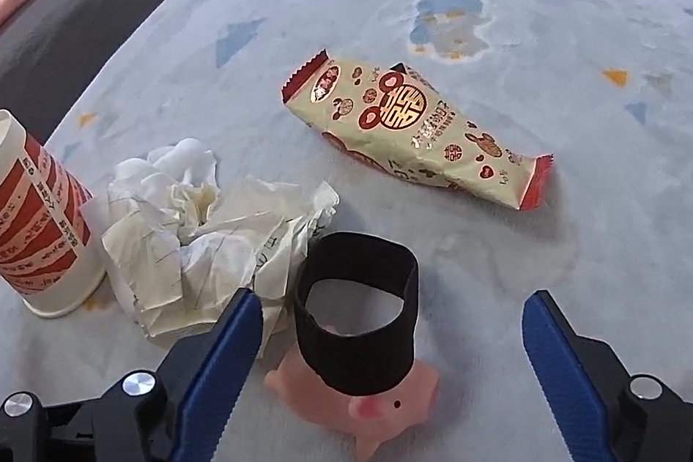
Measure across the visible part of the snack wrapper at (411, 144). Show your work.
True size: about 3.9 cm
Edge pixels: (396, 176), (437, 93)
Apparent size = sqrt((437 - 396)^2 + (176 - 93)^2) = 93 px
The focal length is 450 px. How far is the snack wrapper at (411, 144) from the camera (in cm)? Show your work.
Depth = focal length * true size / apparent size = 450 * 3.9 / 93 = 18.9 cm
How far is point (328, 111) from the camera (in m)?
0.203
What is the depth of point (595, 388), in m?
0.072
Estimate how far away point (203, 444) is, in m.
0.068
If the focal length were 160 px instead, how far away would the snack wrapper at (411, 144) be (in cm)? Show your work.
Depth = focal length * true size / apparent size = 160 * 3.9 / 93 = 6.7 cm
